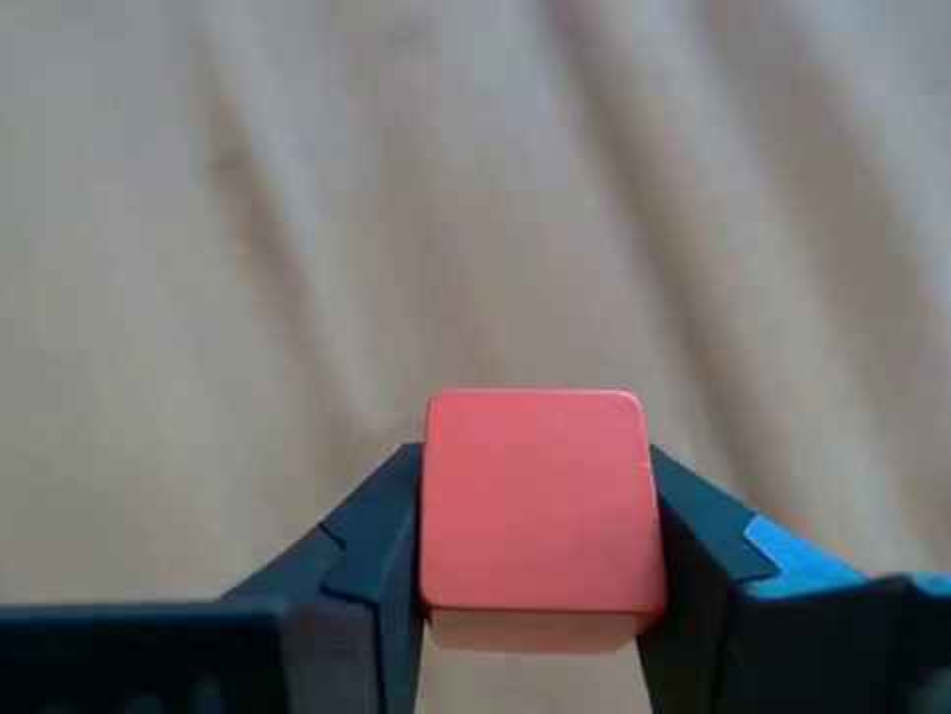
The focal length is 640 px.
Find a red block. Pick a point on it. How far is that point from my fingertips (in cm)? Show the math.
Where the fingertips would meet: at (515, 468), depth ≈ 10.9 cm
Red block: at (537, 500), depth ≈ 7.9 cm
Ahead = object depth − fingertip depth = 7.9 − 10.9 = -3.0 cm
Right of the fingertips ≈ 0.0 cm
Down from the fingertips ≈ -0.1 cm
Straight-line distance = √(ahead² + right² + down²) = √((-3.0)² + 0.0² + (-0.1)²) = 3.0 cm
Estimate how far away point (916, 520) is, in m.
0.18
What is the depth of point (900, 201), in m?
0.19
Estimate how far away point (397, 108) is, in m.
0.18
